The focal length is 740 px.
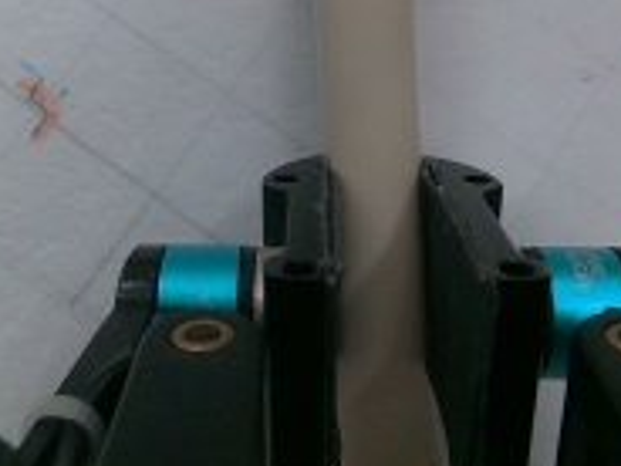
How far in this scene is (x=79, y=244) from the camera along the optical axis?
0.113m

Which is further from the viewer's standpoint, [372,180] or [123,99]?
[123,99]

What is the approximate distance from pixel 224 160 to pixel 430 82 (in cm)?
3.5

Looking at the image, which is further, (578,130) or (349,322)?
(578,130)

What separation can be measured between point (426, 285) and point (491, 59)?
0.147 ft

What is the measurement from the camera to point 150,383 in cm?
6.2

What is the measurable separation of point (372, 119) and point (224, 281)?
1.23 inches

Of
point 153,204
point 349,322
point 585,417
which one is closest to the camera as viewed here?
point 585,417

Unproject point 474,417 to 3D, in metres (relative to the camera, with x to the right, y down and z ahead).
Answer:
(0.017, 0.019, 0.076)

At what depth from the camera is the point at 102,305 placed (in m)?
0.112

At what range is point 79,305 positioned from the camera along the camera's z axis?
112 millimetres

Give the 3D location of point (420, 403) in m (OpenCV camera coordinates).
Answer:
(0.013, 0.021, 0.092)

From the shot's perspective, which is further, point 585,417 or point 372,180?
point 372,180

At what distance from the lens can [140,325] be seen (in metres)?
0.077

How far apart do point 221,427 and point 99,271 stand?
61 mm

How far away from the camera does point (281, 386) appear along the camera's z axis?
7.5cm

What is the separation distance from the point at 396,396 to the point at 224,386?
0.117 feet

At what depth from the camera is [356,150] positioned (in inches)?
3.76

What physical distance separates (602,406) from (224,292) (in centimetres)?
3.8

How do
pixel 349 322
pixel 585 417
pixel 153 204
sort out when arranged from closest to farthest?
pixel 585 417 → pixel 349 322 → pixel 153 204

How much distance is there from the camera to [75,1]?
118 mm

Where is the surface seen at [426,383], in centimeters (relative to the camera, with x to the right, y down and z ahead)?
(1.4, 1.8, 9.2)

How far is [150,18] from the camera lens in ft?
0.386
